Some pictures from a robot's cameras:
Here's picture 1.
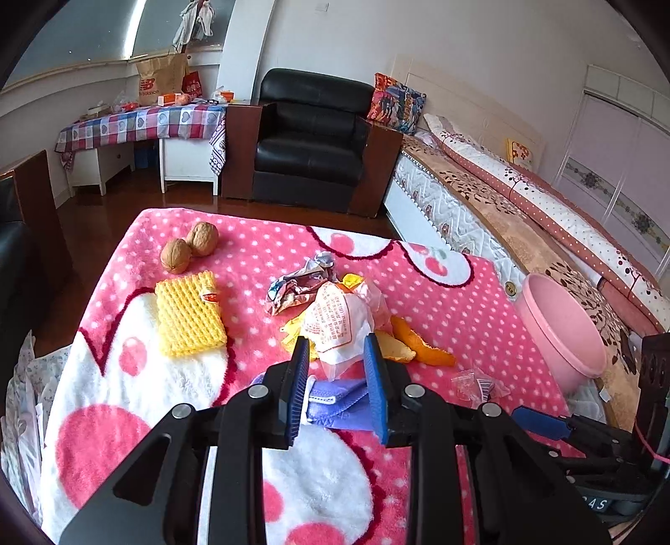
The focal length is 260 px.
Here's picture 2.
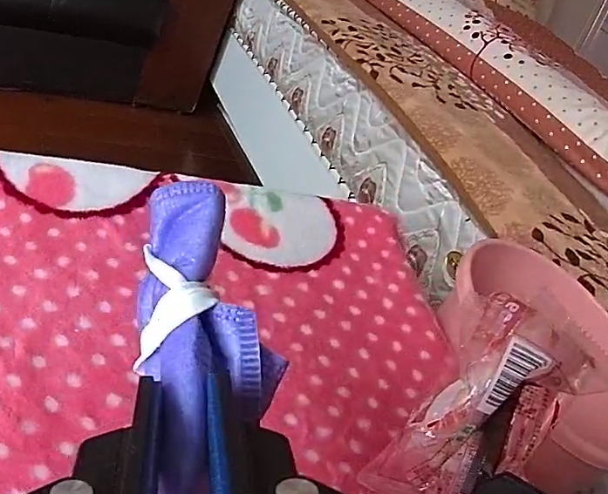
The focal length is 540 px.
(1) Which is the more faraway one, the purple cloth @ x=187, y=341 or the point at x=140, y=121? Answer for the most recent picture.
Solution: point at x=140, y=121
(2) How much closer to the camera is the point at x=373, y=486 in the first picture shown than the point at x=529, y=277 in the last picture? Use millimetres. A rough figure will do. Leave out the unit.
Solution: 343
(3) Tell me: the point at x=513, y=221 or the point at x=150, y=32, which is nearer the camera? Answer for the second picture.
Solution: point at x=513, y=221
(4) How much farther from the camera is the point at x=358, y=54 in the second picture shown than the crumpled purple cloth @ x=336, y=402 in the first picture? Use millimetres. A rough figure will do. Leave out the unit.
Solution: 742
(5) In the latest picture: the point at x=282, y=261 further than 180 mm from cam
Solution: Yes
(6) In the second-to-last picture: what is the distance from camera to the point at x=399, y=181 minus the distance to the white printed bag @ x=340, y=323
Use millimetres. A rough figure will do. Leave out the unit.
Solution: 1090
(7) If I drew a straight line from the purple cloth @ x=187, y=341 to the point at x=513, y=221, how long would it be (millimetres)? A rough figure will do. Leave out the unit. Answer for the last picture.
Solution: 559
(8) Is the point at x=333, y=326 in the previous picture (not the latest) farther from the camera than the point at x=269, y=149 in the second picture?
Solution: No
